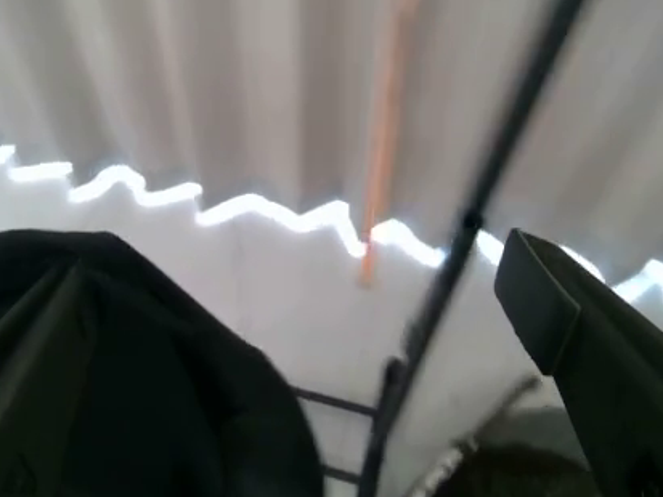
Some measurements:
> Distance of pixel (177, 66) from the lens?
It's about 1074mm away.
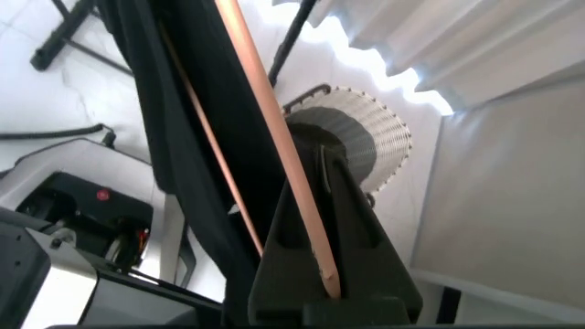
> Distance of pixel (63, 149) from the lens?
It's about 774mm away.
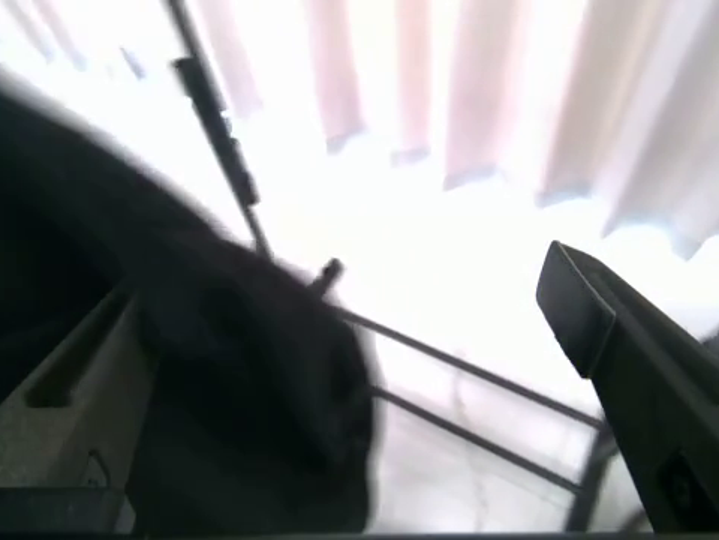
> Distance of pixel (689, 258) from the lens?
It's about 1123mm away.
